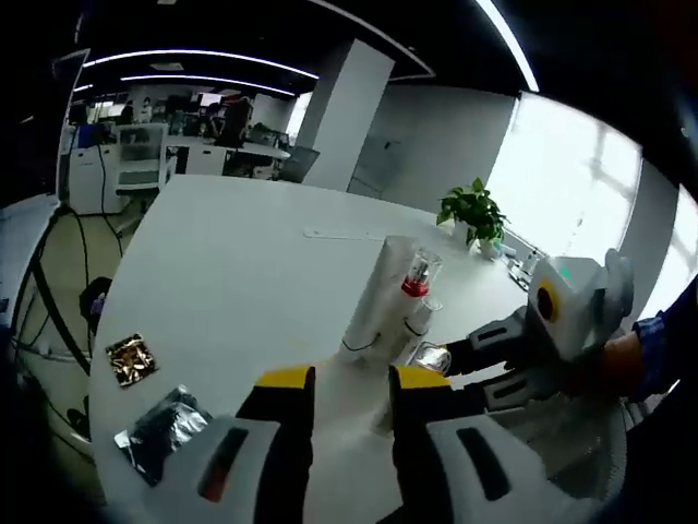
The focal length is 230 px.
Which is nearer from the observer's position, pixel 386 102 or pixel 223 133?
pixel 223 133

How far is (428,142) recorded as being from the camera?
2.83 m

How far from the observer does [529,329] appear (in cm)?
14.4

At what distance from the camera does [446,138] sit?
8.553ft

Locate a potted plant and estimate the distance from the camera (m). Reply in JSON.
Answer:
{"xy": [476, 216], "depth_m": 1.042}

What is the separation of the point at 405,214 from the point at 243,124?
2.94 metres

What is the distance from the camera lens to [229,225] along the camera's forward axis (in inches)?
20.17

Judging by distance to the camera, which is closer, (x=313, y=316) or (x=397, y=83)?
(x=313, y=316)

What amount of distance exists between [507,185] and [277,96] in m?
5.25

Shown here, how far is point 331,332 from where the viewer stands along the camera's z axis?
0.33 m

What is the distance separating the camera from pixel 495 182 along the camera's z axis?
2.17m

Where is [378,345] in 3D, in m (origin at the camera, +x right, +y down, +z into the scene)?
(0.036, 0.115, 0.303)

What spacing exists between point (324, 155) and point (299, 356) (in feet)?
9.66

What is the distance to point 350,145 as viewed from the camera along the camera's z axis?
2888 millimetres

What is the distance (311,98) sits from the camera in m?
2.73

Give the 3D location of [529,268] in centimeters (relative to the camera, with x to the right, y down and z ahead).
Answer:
(128.8, 4.1, 132.0)

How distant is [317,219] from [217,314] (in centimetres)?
51.7

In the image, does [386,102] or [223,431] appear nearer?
[223,431]
